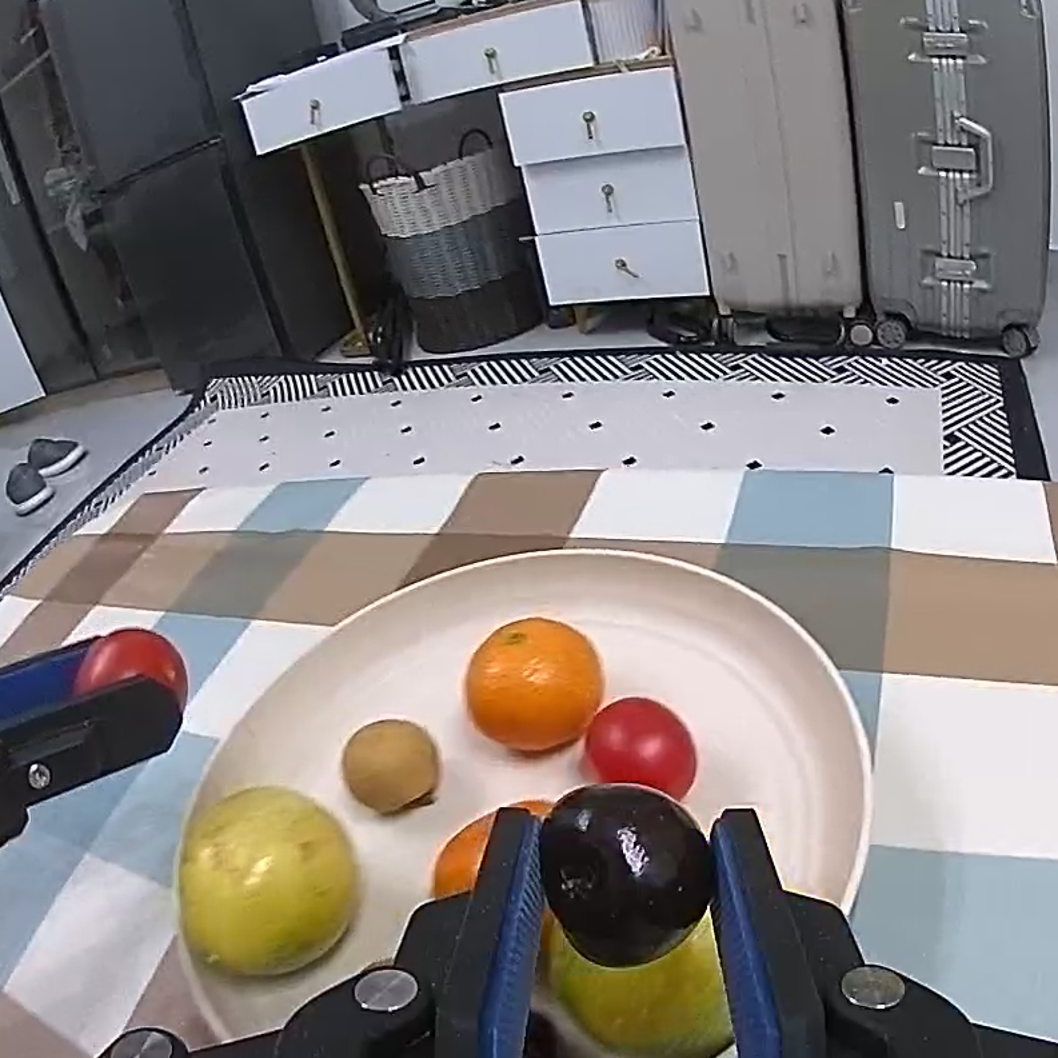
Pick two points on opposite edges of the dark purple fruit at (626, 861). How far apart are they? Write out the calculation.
Physical size ≈ 2.7 cm
Opposite edges: (626, 785), (626, 966)
Size in pixels = 966 - 785 = 181 px
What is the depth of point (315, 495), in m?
0.41
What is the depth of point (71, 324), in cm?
208.2
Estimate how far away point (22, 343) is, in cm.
218.6
